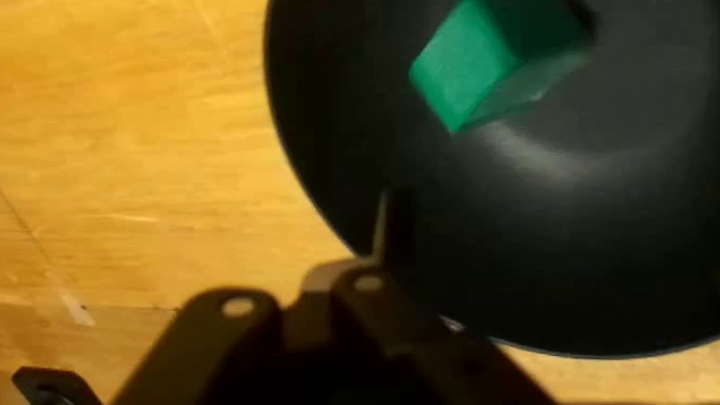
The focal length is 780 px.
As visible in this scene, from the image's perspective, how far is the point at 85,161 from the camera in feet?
1.393

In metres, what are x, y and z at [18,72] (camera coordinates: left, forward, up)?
(0.167, 0.406, 0.065)

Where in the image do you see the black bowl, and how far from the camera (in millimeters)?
(659,223), 249 millimeters

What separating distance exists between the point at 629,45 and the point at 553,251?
0.074 m

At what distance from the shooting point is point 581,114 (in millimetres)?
266

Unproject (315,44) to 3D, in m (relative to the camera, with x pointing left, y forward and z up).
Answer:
(0.013, 0.245, 0.049)

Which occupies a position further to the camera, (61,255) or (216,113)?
(61,255)

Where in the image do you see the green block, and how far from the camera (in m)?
(497, 58), 0.221 m

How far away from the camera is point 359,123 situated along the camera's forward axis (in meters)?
0.264

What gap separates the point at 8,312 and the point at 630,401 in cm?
42.6

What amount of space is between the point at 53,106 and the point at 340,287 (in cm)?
33.0

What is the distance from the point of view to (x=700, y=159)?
24.2 cm

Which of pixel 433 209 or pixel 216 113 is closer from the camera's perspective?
pixel 433 209

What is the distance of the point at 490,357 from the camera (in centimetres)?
9.5

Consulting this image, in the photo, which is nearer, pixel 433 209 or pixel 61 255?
pixel 433 209

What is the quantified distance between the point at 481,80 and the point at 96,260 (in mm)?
320

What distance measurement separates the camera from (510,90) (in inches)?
9.43

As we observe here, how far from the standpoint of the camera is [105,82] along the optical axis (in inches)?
15.02

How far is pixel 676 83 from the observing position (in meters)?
0.242
